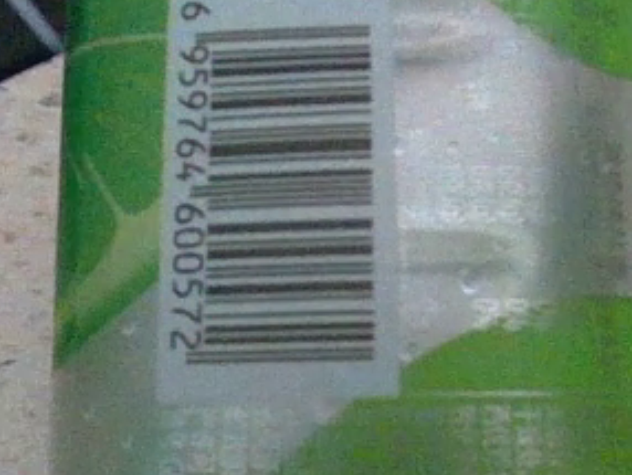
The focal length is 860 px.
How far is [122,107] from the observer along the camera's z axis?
6.2 cm

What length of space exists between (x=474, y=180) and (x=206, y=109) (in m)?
0.02

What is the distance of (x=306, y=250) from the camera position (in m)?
0.06

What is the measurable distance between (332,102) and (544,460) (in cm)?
2.7

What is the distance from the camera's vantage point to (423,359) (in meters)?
0.06

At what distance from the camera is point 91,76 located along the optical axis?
6.4cm

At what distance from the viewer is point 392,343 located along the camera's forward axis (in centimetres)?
5.5

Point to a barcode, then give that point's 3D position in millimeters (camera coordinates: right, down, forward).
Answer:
(359,359), at (3, 8, 55)

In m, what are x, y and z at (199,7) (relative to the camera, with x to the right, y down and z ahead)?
(-0.008, -0.016, 0.062)

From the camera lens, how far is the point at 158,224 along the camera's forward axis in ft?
0.19

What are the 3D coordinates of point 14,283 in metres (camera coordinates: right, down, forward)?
(-0.055, 0.009, 0.158)

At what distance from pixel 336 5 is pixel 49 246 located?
4.41 inches

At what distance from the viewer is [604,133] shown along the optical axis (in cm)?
6.1

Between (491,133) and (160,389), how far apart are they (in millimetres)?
28

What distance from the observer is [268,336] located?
2.19 inches
